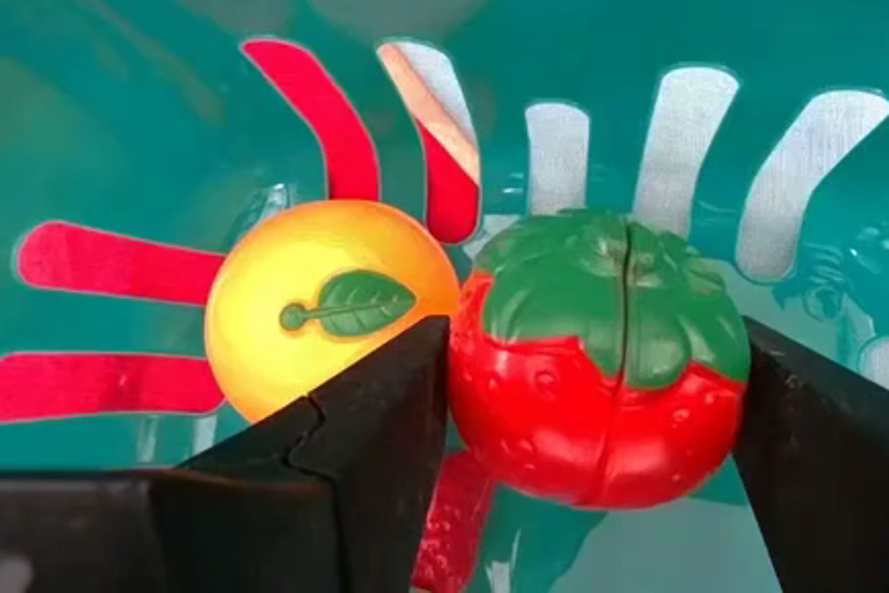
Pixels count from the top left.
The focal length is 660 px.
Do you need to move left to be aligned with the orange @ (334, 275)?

yes

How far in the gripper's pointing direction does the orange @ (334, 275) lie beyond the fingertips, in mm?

I'd say 17 mm.

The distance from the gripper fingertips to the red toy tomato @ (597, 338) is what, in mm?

Estimated at 28 mm.

